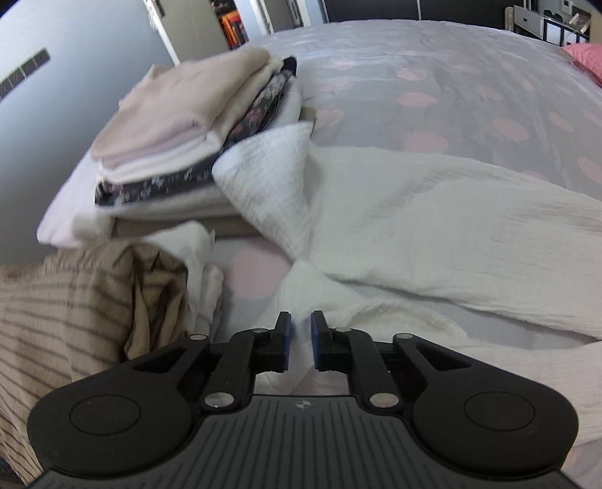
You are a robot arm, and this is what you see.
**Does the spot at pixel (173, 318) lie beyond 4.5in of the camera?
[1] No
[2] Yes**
2

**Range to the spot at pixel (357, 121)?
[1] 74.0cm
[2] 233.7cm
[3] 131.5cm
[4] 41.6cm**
4

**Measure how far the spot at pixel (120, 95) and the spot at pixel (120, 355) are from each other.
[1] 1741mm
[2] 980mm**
1

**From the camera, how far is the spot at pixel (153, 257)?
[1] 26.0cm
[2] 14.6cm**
2

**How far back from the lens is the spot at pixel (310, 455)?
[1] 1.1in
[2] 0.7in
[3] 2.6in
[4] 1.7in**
4

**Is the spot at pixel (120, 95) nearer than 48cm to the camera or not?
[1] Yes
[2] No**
2

